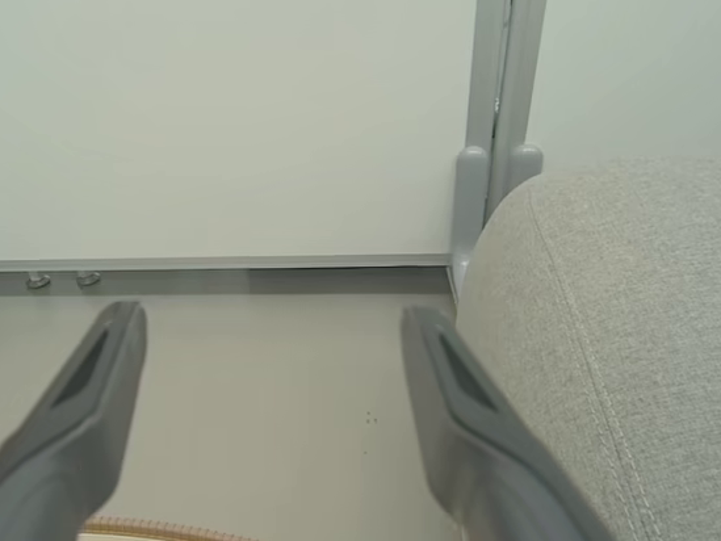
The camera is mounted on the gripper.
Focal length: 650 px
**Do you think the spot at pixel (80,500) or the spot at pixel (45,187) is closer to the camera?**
The spot at pixel (80,500)

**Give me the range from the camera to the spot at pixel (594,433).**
32.7cm

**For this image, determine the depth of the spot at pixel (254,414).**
76.9cm

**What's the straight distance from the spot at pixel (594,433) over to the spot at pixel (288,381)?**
53.6cm

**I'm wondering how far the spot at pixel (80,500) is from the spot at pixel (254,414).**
71.5cm

